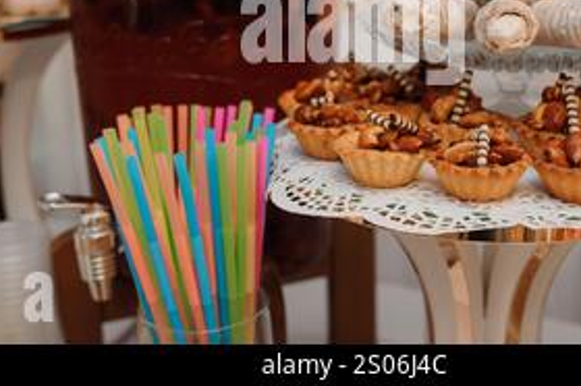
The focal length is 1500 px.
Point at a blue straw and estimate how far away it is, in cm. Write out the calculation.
Position in the image: (216, 227)
Edge pixels: (208, 129), (227, 341)
Span in pixels = sqrt((227 - 208)**2 + (341 - 129)**2) = 213 px
True span ~ 14.5 cm
Distance from the camera = focal length * true span / span in pixels = 1500 * 14.5 / 213 = 102.1 cm
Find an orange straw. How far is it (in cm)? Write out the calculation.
Position in the image: (133, 247)
Edge pixels: (94, 144), (169, 341)
Span in pixels = sqrt((169 - 94)**2 + (341 - 144)**2) = 211 px
True span ~ 14.5 cm
Distance from the camera = focal length * true span / span in pixels = 1500 * 14.5 / 211 = 103.1 cm
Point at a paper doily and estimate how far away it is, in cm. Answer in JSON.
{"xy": [523, 204], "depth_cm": 94.1}
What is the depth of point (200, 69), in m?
1.17
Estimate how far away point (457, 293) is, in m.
1.04
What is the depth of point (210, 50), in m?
1.17
